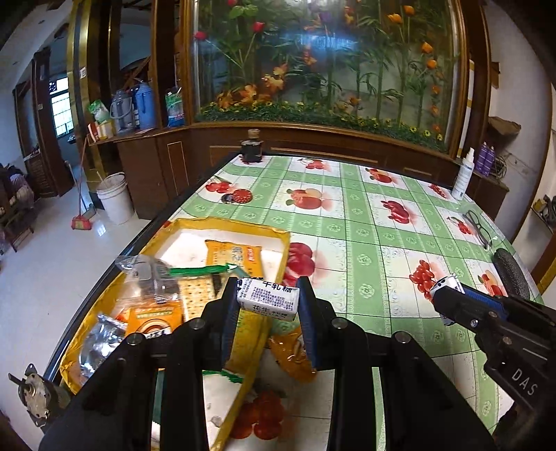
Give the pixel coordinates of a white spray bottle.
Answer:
[463,173]

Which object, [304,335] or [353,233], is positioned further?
[353,233]

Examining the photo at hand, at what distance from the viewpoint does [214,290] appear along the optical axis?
191 millimetres

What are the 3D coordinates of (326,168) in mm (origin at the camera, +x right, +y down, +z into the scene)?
(162, -164, 561)

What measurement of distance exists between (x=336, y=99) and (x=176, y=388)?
4.474 ft

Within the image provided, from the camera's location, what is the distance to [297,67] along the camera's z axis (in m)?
0.960

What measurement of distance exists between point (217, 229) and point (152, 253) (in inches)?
4.05

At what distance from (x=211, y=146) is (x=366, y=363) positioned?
1424 mm

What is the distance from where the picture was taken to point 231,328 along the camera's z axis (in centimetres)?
8.8

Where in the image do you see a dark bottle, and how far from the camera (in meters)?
[252, 146], 0.561 meters

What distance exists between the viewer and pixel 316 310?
0.086 m

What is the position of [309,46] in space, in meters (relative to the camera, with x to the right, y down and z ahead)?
(0.238, -1.018, 0.864)

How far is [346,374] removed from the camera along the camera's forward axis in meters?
0.051

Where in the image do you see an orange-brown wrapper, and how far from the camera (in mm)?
[290, 357], 171 mm

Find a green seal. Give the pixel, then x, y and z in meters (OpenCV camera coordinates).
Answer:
[199, 270], at (-0.066, 0.042, 0.200)

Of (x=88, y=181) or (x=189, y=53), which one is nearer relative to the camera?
(x=189, y=53)

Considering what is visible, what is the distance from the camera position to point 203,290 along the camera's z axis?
0.187m

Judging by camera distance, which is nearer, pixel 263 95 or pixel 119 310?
pixel 119 310

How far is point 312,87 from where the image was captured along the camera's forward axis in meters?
1.039

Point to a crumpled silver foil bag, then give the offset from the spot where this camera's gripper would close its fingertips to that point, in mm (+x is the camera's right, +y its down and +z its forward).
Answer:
(99, 342), offset (-160, 75, 4)

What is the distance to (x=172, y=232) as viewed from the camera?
0.312 m

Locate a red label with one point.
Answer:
(251, 254)

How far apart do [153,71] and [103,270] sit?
141.0 centimetres
